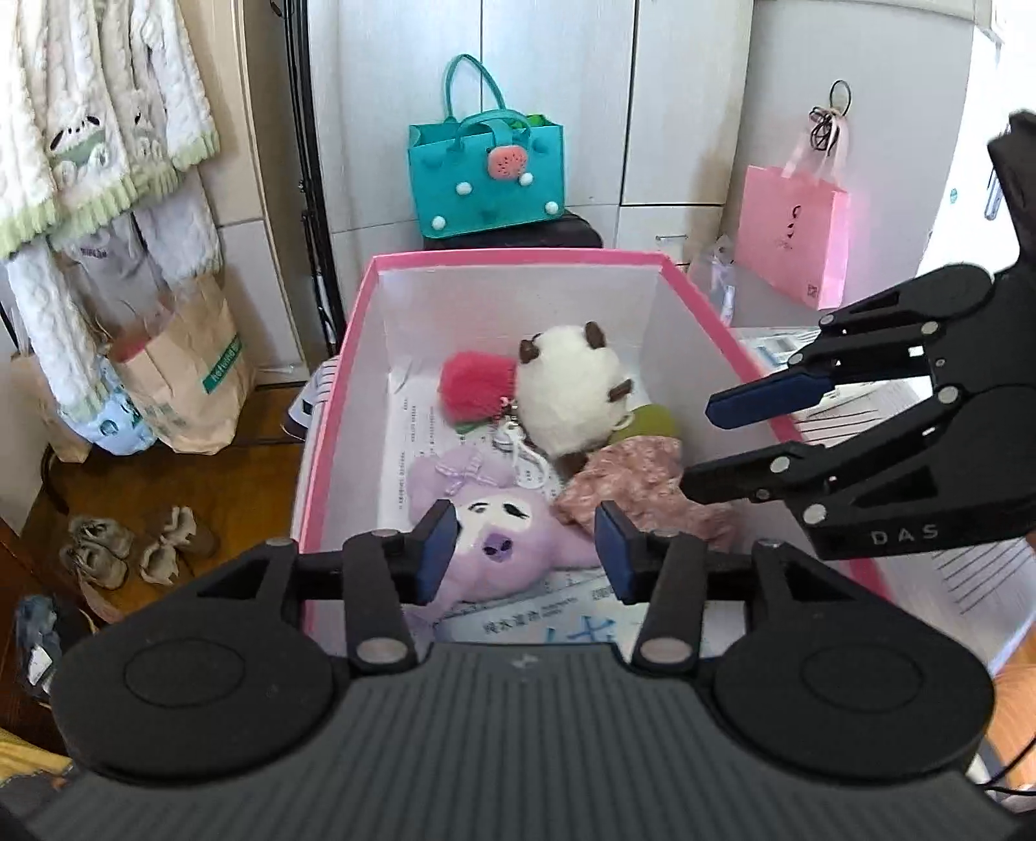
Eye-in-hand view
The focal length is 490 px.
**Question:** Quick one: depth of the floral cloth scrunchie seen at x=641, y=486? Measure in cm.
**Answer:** 23.7 centimeters.

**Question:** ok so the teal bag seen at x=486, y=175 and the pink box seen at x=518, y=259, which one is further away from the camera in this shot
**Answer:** The teal bag.

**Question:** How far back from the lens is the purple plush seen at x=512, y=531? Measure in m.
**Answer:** 0.232 meters.

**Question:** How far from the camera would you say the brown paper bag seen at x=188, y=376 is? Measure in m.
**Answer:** 0.839 meters.

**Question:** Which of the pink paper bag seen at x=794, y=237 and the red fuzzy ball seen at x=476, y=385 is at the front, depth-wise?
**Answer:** The red fuzzy ball.

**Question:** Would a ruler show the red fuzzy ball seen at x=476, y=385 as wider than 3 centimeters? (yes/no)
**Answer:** Yes.

